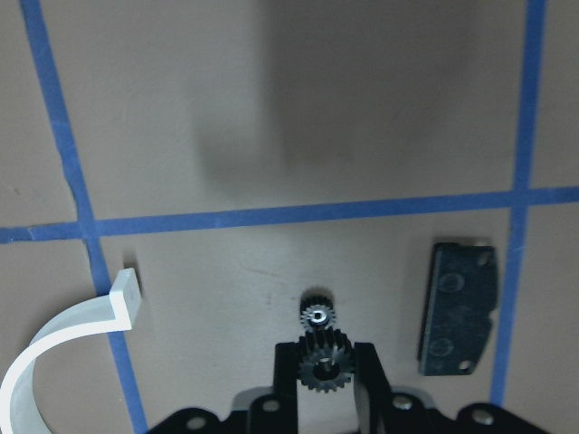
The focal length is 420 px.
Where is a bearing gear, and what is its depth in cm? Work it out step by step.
Location: (327, 365)
Opposite edges: (326, 330), (326, 391)
Apparent size = 391 - 330 = 61 px
Actual size ≈ 2.2 cm
Depth = focal length × actual size / apparent size = 420 × 2.2 / 61 = 15.1 cm
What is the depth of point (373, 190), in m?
0.23
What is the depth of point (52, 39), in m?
0.20
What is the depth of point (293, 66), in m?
0.21
